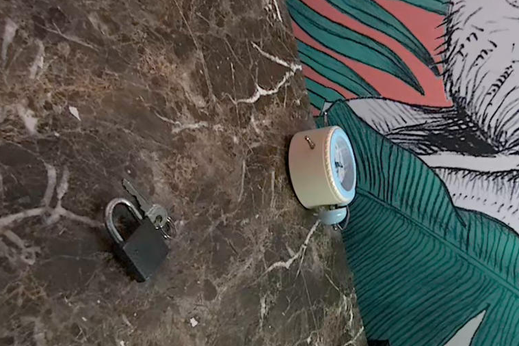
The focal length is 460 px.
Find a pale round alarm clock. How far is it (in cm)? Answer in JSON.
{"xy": [323, 167], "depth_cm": 49.7}
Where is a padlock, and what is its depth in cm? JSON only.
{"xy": [141, 250], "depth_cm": 30.0}
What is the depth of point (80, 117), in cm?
28.4
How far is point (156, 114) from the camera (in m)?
0.34
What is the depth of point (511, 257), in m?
0.64
